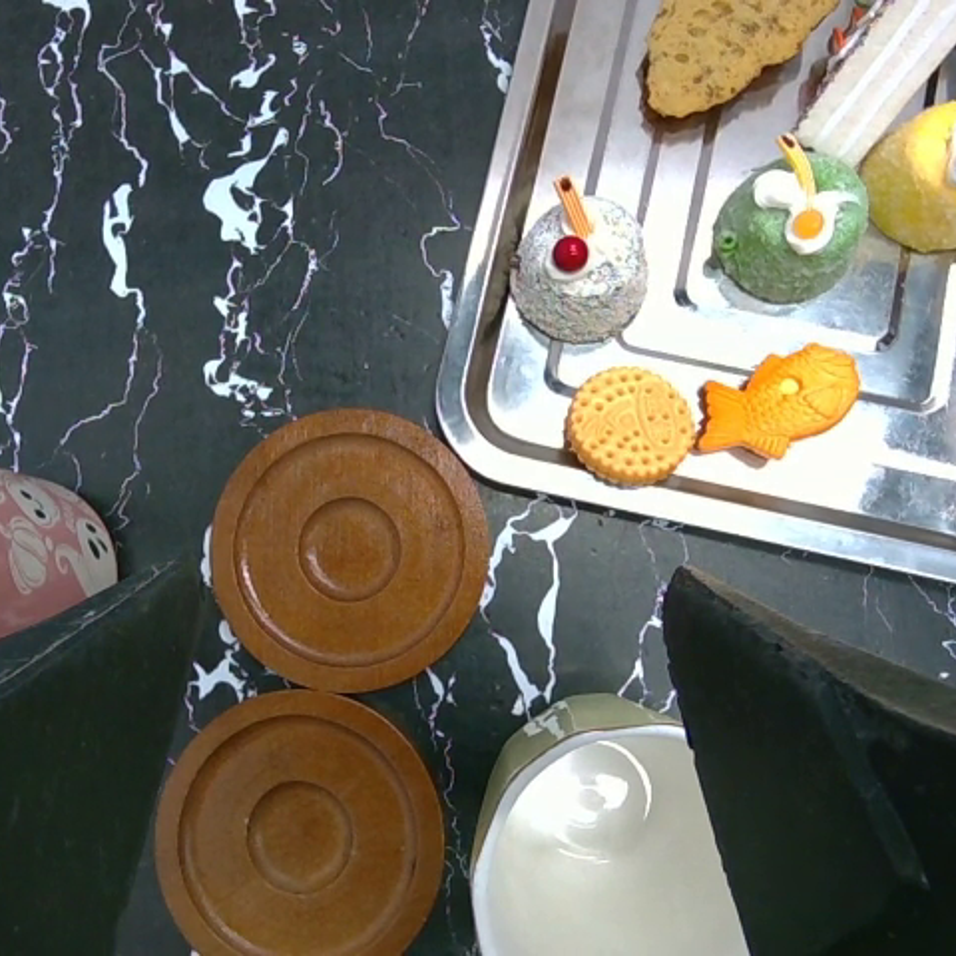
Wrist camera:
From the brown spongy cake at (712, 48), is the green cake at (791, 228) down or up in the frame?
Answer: Down.
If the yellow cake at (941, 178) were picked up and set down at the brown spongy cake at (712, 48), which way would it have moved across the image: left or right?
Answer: Left.
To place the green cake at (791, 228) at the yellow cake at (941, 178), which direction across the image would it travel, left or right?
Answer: Right.
